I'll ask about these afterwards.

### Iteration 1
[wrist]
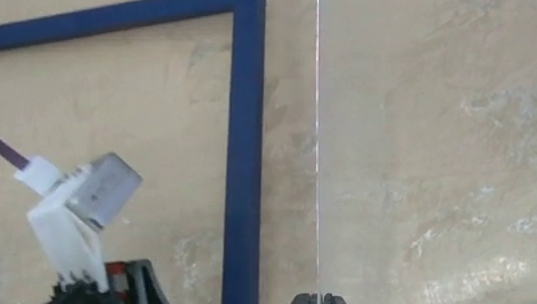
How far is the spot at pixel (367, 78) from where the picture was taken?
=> 488mm.
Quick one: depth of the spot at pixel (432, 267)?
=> 428mm.
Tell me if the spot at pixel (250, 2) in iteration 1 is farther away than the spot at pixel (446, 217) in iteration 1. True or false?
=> True.

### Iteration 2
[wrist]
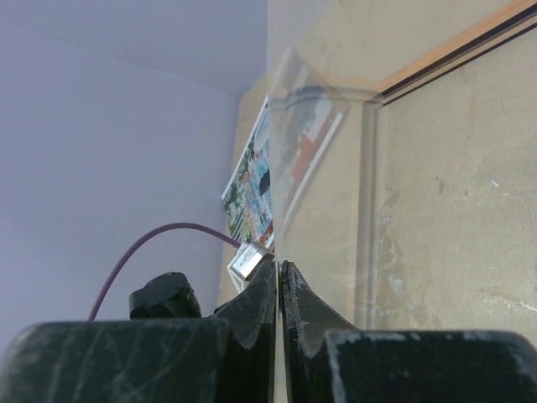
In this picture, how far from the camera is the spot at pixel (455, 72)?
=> 348mm.
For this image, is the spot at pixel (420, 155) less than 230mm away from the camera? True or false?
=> False.
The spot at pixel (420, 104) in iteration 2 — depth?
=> 382mm.
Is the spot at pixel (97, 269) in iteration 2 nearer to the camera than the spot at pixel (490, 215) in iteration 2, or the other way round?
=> The spot at pixel (490, 215) in iteration 2.
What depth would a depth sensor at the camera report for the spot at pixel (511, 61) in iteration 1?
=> 461mm.
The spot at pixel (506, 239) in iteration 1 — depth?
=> 420mm.
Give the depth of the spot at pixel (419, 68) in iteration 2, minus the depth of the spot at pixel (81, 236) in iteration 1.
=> 80mm.
